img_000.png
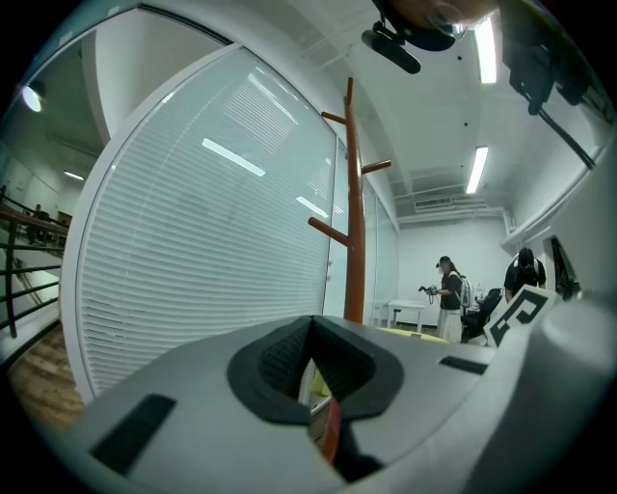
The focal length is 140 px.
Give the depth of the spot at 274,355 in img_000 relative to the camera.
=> approx. 65 millimetres
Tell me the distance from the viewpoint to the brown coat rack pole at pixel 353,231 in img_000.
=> approx. 251 millimetres
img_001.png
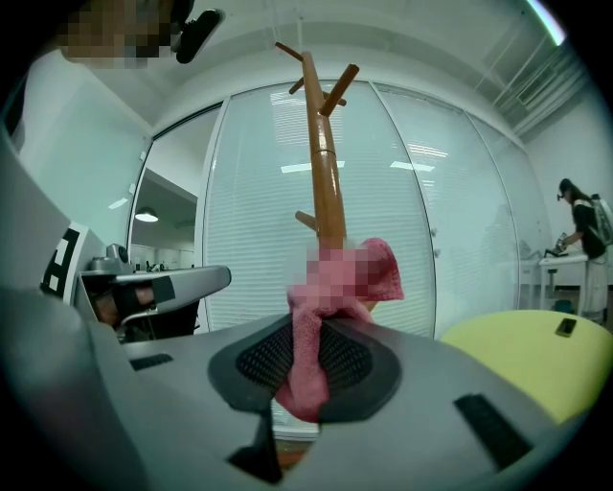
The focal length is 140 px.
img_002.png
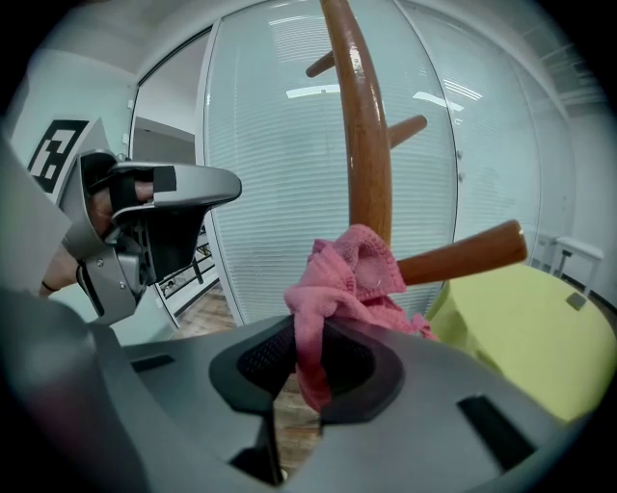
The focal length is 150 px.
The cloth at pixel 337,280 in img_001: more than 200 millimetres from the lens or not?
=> no
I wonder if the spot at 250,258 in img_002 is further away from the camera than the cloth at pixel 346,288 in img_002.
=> yes
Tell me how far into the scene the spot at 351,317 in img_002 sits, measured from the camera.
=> approx. 90 millimetres
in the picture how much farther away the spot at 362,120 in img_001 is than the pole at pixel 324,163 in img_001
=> approx. 461 millimetres
